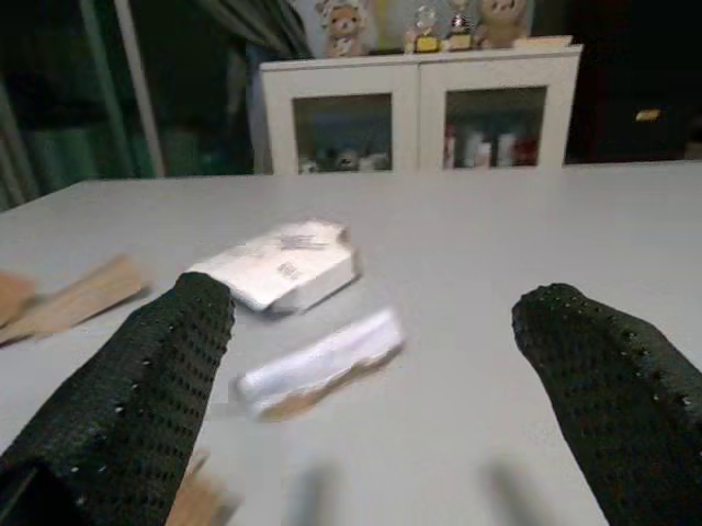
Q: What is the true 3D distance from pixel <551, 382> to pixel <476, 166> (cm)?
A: 110.3 cm
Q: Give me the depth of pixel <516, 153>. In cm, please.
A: 110.9 cm
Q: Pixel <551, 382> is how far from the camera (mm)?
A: 92 mm
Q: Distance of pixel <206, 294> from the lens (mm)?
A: 91 mm
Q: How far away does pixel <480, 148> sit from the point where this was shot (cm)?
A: 110.4 cm
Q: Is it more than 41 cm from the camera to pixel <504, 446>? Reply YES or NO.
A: NO
